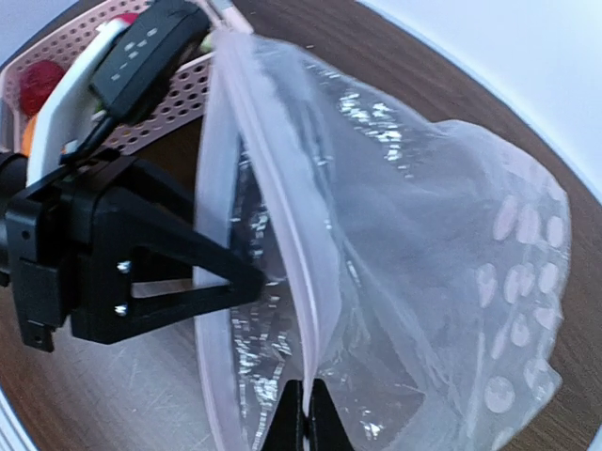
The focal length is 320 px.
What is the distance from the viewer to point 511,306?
266mm

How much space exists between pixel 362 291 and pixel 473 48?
0.356 meters

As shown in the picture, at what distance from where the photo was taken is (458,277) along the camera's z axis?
0.274m

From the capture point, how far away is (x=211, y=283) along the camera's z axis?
0.467ft

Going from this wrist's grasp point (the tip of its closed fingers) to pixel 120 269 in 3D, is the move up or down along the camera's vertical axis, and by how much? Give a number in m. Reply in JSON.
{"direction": "up", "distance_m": 0.037}

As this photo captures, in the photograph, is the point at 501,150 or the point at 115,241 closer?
the point at 115,241

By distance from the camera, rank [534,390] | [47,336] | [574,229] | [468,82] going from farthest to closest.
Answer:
[468,82] → [574,229] → [534,390] → [47,336]

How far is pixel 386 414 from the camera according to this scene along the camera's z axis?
0.745ft

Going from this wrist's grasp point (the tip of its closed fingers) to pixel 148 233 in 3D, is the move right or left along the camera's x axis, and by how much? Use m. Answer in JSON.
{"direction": "left", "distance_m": 0.060}

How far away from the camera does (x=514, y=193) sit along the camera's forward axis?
11.98 inches

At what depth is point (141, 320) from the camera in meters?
0.121

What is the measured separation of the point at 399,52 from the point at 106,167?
1.227 ft

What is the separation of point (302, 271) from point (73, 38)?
43.7cm

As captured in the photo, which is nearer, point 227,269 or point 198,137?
point 227,269

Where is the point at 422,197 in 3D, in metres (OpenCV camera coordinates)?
(0.114, -0.025, 0.295)

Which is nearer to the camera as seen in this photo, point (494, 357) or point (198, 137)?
point (494, 357)

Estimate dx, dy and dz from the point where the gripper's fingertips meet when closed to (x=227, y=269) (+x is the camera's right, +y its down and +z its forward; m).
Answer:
(-0.035, -0.035, 0.041)

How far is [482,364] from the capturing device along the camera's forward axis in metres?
0.246

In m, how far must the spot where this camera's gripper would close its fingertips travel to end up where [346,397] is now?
0.170

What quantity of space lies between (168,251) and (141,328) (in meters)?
0.040

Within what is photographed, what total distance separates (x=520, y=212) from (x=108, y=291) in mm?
369

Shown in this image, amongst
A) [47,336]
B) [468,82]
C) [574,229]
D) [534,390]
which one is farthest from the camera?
[468,82]

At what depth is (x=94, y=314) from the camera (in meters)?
0.106

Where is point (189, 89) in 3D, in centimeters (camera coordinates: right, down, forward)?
(-11.0, -12.7, 27.1)

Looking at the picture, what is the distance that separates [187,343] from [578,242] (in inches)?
17.46

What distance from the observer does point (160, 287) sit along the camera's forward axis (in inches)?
10.33

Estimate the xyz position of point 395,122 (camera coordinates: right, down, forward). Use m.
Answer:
(0.096, -0.108, 0.321)
